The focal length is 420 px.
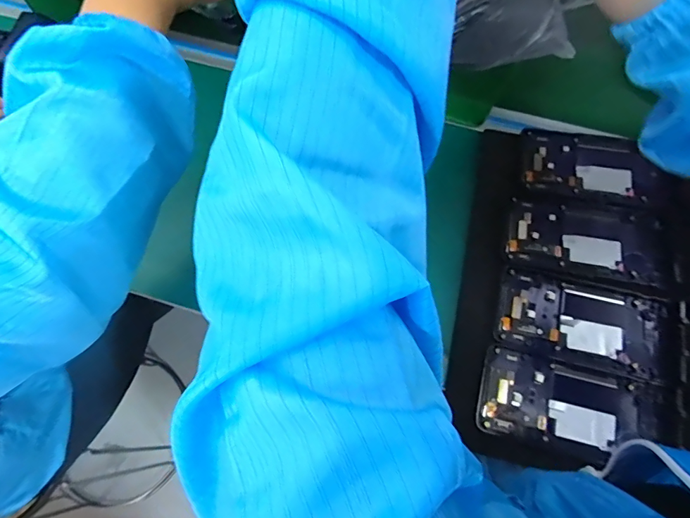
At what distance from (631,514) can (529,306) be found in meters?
0.216

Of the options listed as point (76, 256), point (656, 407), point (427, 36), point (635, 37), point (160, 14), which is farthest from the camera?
point (656, 407)

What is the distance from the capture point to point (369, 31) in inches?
6.67

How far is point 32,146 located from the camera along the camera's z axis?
26.1 centimetres

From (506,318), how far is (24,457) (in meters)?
0.598

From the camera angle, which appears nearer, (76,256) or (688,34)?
(688,34)

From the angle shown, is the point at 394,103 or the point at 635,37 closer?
the point at 394,103

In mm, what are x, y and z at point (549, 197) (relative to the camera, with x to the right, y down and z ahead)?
(220, -66, 455)

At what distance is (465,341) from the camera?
410 mm

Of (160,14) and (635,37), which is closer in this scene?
(635,37)

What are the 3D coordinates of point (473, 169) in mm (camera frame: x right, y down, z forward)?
(144, -100, 473)

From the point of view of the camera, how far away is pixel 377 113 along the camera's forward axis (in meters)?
0.179

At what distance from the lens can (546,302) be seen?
16.34 inches

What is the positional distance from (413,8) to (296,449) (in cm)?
17.5

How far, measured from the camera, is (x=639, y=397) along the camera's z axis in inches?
15.29

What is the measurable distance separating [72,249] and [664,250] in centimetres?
52.0

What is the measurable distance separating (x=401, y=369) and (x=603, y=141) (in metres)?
0.458

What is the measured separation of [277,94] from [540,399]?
0.357 meters

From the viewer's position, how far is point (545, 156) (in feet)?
1.548

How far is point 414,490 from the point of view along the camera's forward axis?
0.115m

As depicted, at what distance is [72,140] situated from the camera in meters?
0.271

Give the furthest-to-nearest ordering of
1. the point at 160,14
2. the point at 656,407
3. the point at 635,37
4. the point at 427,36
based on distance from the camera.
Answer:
the point at 656,407, the point at 160,14, the point at 635,37, the point at 427,36

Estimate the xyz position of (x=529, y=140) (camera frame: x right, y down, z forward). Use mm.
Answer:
(209, -134, 479)
